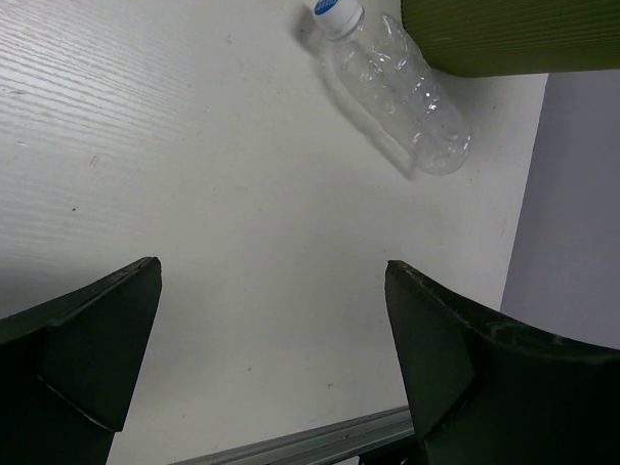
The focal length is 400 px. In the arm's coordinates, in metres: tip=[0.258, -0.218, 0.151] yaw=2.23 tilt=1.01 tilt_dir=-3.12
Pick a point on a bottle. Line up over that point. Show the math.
Bottle: pixel (378, 62)
Going straight down, the gripper lands at: (128, 228)
Gap right in the image ~ 0.187 m
Gap up in the image ~ 0.120 m
Image right, in the arm's axes = (cos(yaw), sin(yaw)) = (cos(2.23), sin(2.23)) = (-0.612, 0.790)
Image up, in the arm's axes = (-sin(yaw), cos(yaw)) = (-0.790, -0.612)
Move = gap right * image right + gap up * image up = 0.187 * (-0.612, 0.790) + 0.120 * (-0.790, -0.612) = (-0.209, 0.074) m
Goal = tip + move = (0.258, -0.218) + (-0.209, 0.074) = (0.049, -0.144) m
Distance to move = sqrt((-0.209)**2 + 0.074**2) = 0.222 m
Lined up before moving (within 0.02 m)? 0.222 >= 0.02, so no
